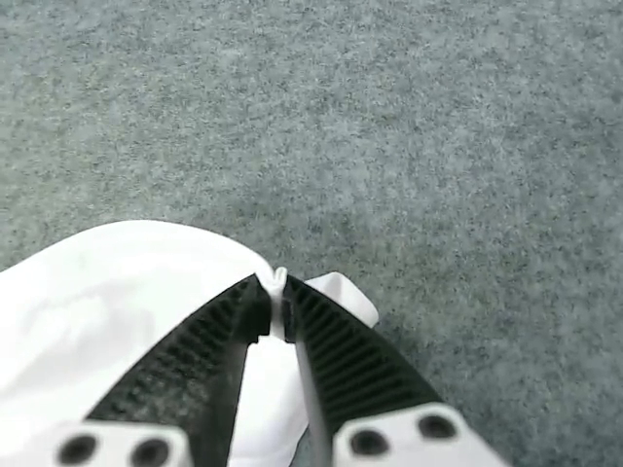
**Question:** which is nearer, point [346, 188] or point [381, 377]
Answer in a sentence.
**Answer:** Point [381, 377] is in front.

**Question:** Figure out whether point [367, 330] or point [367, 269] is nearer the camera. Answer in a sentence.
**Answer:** Point [367, 330] is in front.

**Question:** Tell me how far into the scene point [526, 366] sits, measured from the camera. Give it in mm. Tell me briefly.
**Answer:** Estimated at 155 mm.

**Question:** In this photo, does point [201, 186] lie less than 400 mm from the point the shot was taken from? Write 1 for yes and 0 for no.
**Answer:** 1

